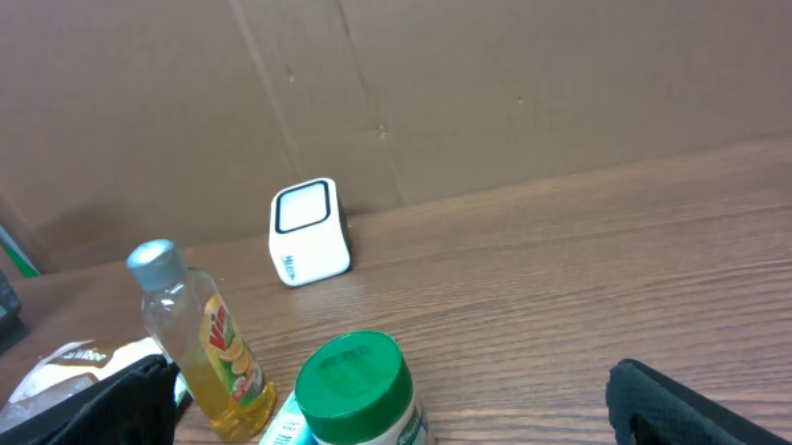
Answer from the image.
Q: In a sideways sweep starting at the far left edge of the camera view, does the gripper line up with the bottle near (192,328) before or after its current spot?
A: Before.
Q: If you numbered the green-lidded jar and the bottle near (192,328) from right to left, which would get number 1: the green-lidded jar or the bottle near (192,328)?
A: The green-lidded jar.
